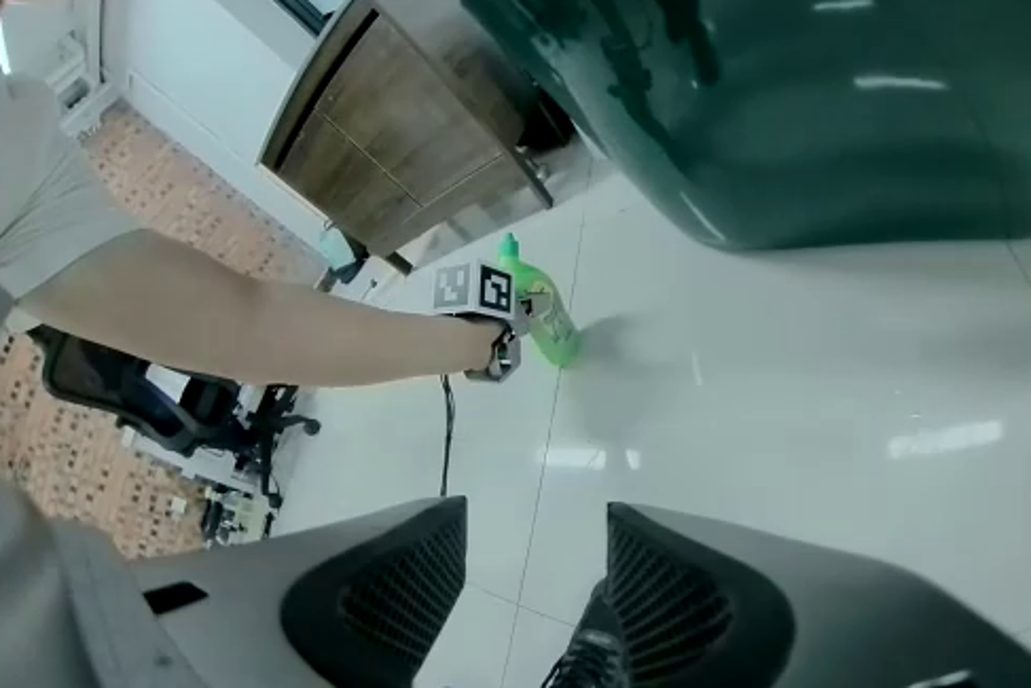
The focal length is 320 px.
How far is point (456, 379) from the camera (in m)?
0.741
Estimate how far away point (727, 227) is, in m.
0.433
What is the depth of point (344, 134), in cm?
73.0
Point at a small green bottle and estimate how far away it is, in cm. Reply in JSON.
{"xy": [553, 327], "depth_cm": 50.6}
